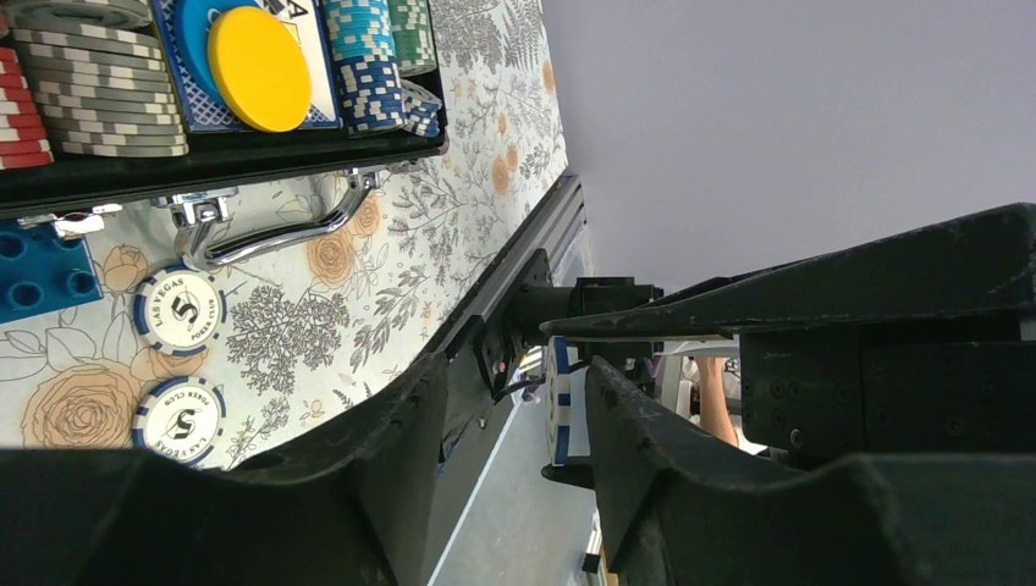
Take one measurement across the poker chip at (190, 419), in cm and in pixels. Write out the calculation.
Real size ~ 3.9 cm
Endpoints: (140, 401), (223, 432)
Size in pixels = sqrt((223 - 140)**2 + (432 - 401)**2) = 89 px
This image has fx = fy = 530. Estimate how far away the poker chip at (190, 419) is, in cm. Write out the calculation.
Depth = focal length * real size / size in pixels = 530 * 3.9 / 89 = 23.2 cm
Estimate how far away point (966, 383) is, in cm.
12.2
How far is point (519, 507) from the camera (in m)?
0.574
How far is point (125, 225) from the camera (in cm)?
20.7
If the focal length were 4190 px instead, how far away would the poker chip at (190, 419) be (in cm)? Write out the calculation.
Depth = focal length * real size / size in pixels = 4190 * 3.9 / 89 = 183.6 cm
